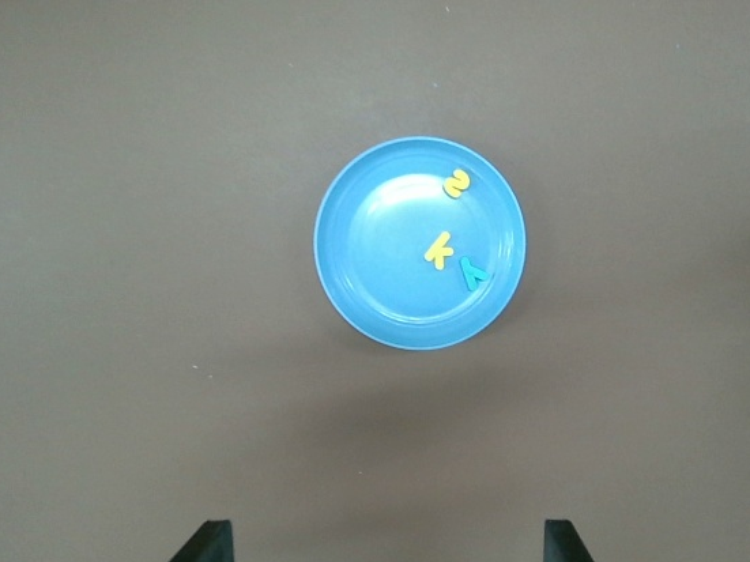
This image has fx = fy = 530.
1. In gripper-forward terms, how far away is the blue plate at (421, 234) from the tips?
35.5 centimeters.
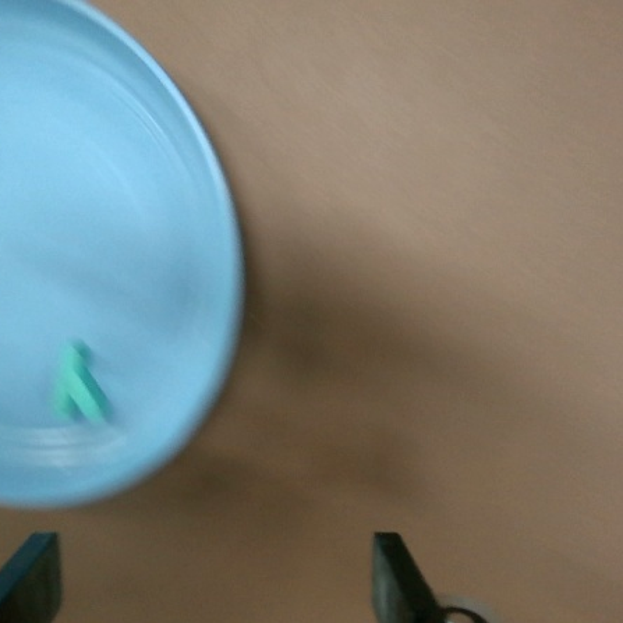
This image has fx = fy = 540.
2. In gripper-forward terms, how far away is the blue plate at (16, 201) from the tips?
5.6 centimeters.
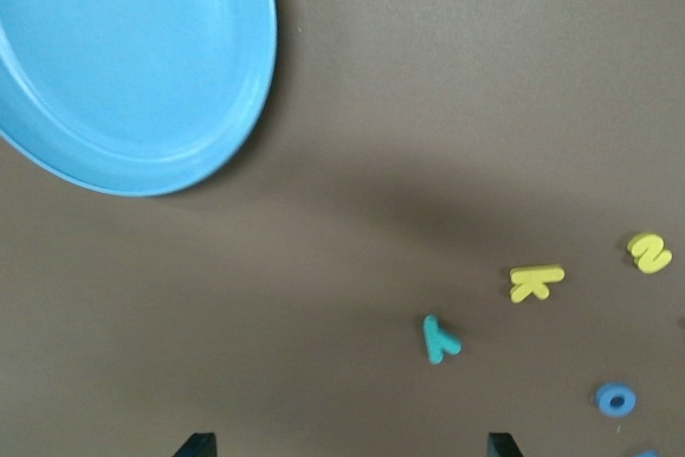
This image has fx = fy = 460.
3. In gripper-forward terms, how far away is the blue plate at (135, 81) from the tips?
12.1 centimeters.
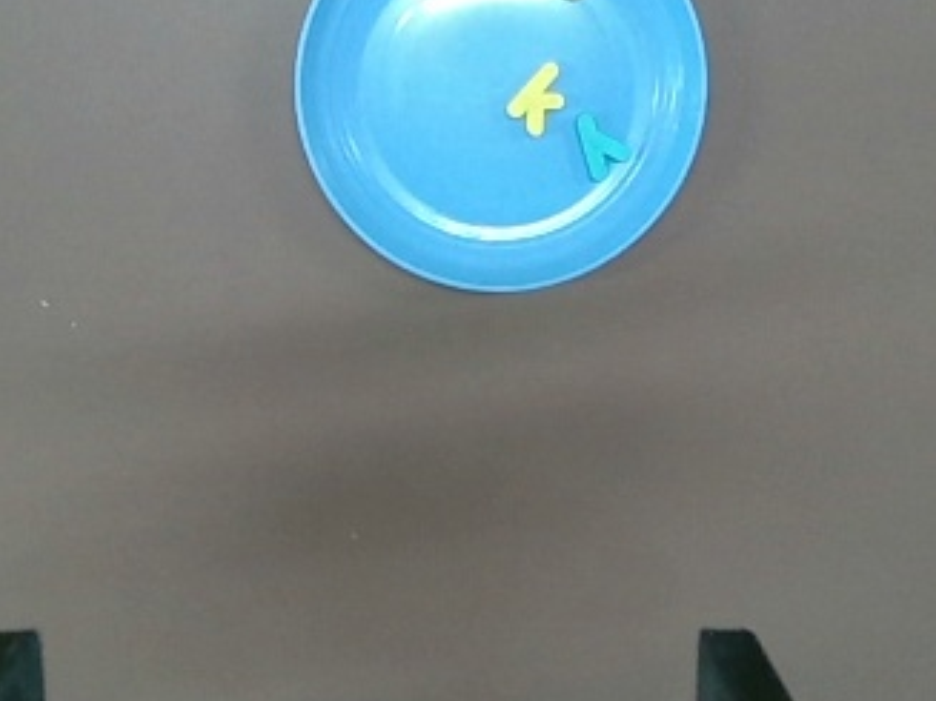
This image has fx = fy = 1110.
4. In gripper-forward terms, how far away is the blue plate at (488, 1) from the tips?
39.1 centimeters.
